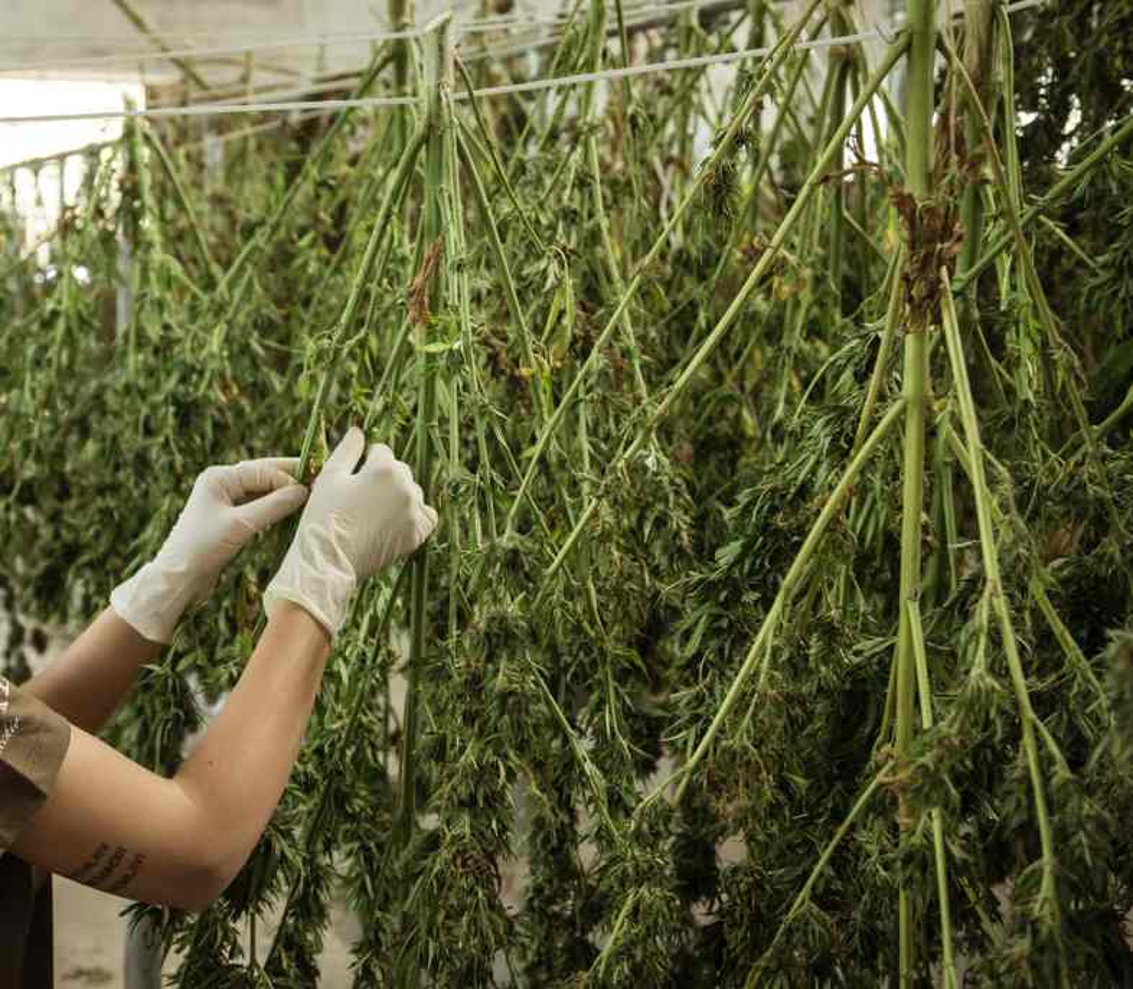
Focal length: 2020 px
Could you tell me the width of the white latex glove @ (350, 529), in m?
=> About 0.08 metres.
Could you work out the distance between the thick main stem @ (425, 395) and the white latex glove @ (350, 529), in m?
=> About 0.13 metres.
